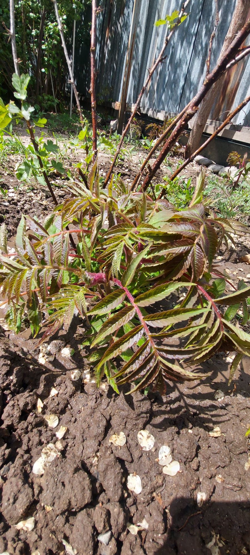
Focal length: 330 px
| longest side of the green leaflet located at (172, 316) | 0.060 meters |
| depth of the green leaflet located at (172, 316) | 0.313 meters |
